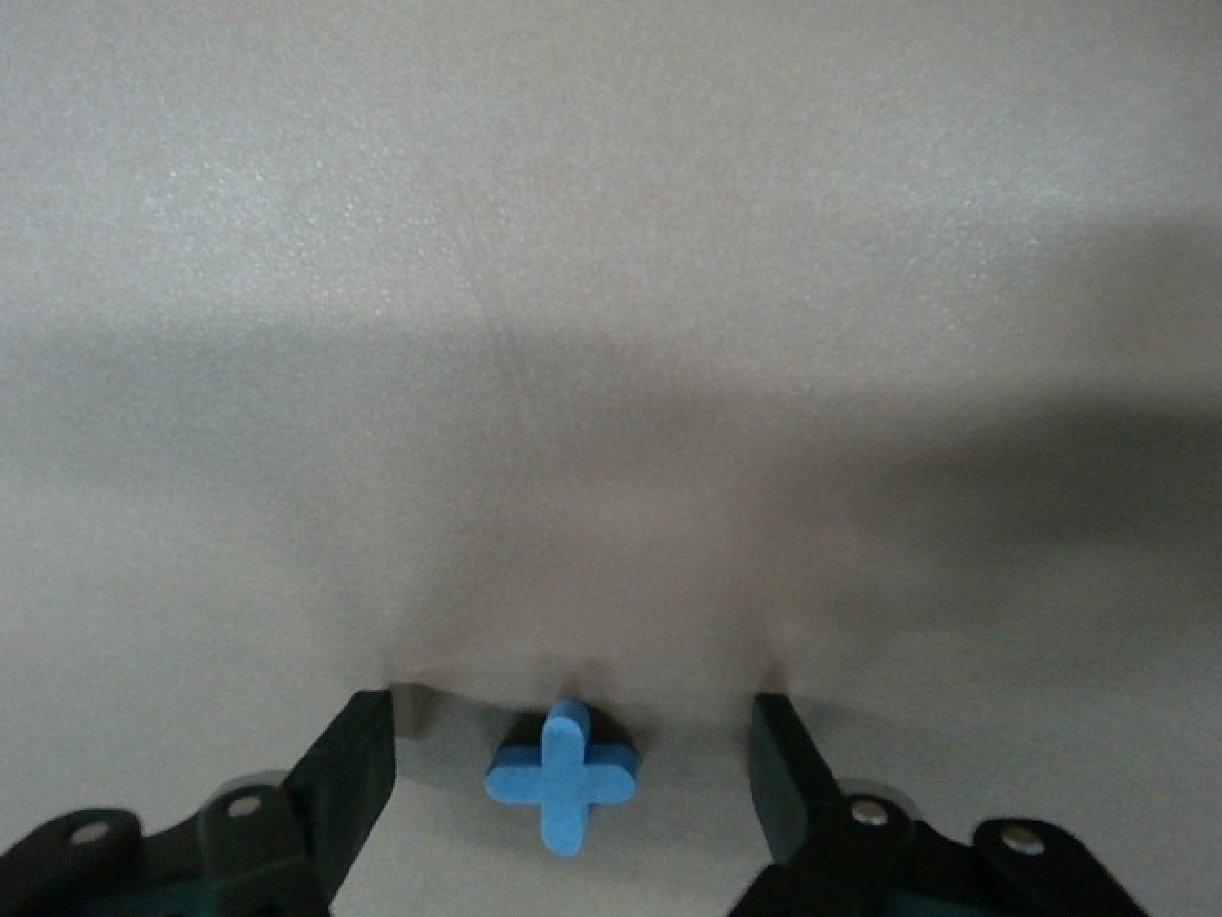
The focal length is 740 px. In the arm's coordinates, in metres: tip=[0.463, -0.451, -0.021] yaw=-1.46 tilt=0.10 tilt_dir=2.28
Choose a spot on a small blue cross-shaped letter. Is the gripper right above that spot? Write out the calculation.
Small blue cross-shaped letter: pixel (566, 774)
Going straight down, the gripper lands at: (570, 746)
Error right in the image: about 0.003 m
Error up in the image: about 0.006 m, after correcting for the viewing angle (in raw pixels, the point is below the landing spot)
Image right, in the arm's axes = (cos(yaw), sin(yaw)) = (cos(-1.46), sin(-1.46)) = (0.111, -0.994)
Image up, in the arm's axes = (-sin(yaw), cos(yaw)) = (0.994, 0.111)
Move = error right * image right + error up * image up = 0.003 * (0.111, -0.994) + 0.006 * (0.994, 0.111) = (0.006, -0.002) m
Goal = tip + move = (0.463, -0.451) + (0.006, -0.002) = (0.469, -0.453) m
Length of the move = sqrt(0.006^2 + (-0.002)^2) = 0.006 m
Lined up (within 0.02 m)? 0.006 < 0.02, so yes
